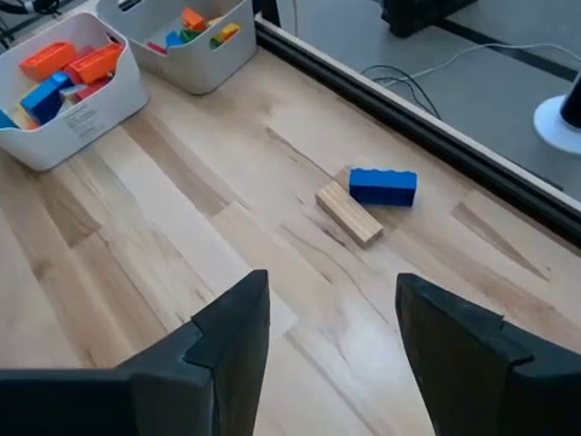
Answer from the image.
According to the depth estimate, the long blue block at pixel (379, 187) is 37.9 cm from the camera.
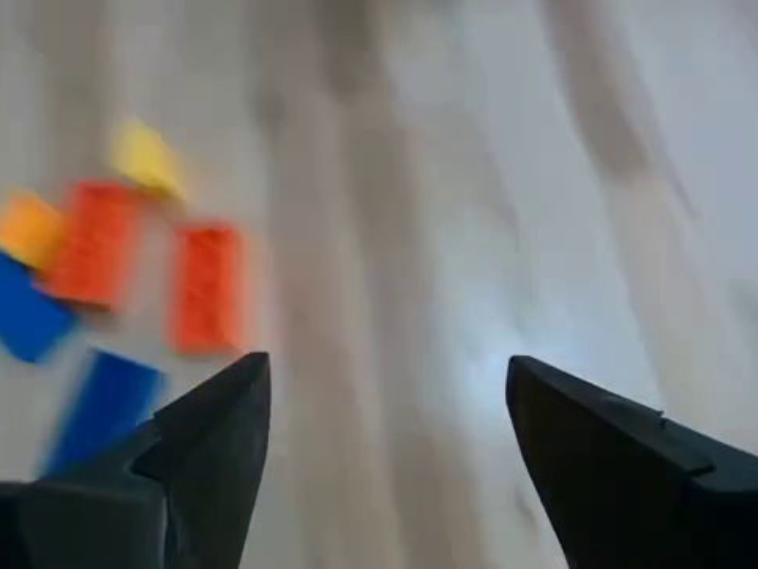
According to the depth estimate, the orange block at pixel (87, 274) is 26.1 cm from the camera.
